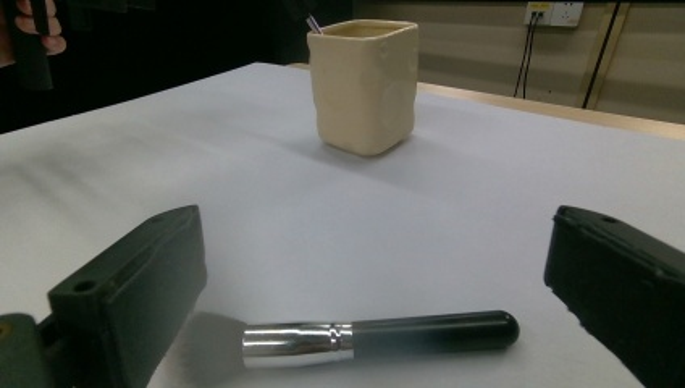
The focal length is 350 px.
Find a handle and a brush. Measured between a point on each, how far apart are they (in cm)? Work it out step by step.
Handle: pixel (433, 335), depth ≈ 16.3 cm
Brush: pixel (226, 345), depth ≈ 18.1 cm
Gap across the image ≈ 10.3 cm
Depth gap = 18.1 - 16.3 = 1.8 cm
Distance = √(gap across the image² + depth gap²) = √(10.3² + 1.8²) = 10.5 cm
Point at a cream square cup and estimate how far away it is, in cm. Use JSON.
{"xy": [364, 50], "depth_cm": 27.6}
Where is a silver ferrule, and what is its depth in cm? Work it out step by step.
Position in the image: (291, 343)
Edge pixels: (242, 346), (351, 343)
Size in the image = √((351 - 242)² + (346 - 343)²) = 109 px
Real size ≈ 5.0 cm
Distance from the camera = focal length × real size / size in the image = 350 × 5.0 / 109 = 16.1 cm
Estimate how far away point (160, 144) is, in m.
0.399
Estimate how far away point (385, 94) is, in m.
0.303
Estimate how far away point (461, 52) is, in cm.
146.4
